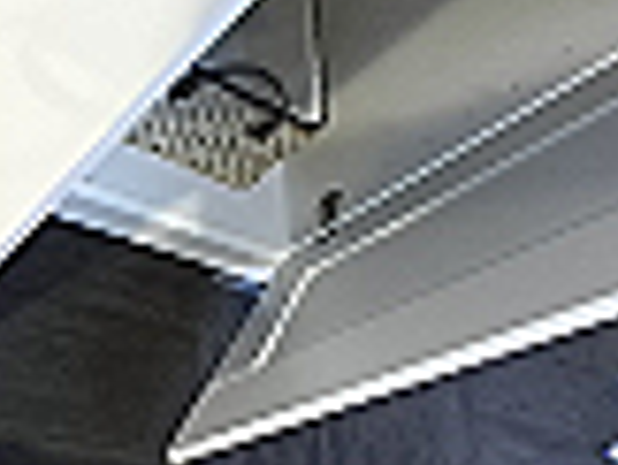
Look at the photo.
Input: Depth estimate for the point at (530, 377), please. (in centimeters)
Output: 158.3 centimeters
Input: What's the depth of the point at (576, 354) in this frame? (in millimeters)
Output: 1769 millimeters
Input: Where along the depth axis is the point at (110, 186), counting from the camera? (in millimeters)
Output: 906 millimeters
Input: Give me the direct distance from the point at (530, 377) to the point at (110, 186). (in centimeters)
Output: 108.8 centimeters
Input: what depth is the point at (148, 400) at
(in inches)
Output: 35.8 inches
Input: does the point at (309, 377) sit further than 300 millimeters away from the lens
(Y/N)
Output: Y
